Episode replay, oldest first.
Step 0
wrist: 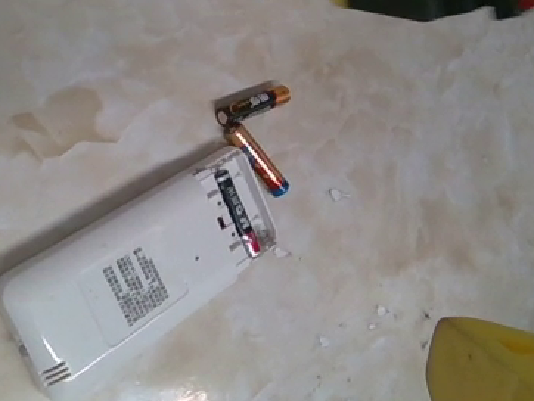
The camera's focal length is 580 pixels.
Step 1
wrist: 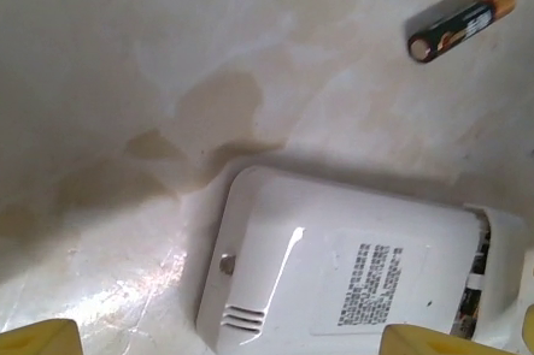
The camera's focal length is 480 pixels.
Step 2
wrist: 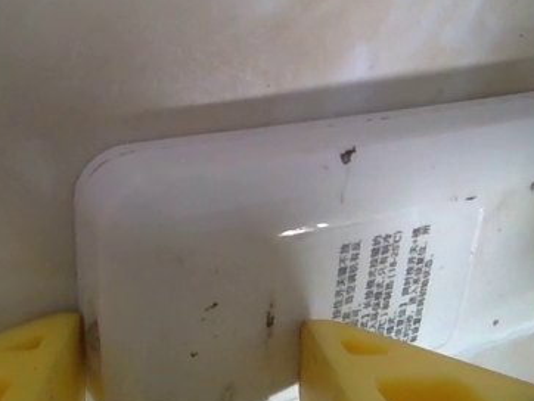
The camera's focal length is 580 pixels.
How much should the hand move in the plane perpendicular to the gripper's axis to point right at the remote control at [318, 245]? 18 millimetres to the right / 19 millimetres up
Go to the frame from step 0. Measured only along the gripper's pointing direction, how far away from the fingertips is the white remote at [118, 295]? 105 millimetres
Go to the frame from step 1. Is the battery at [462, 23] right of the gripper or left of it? right
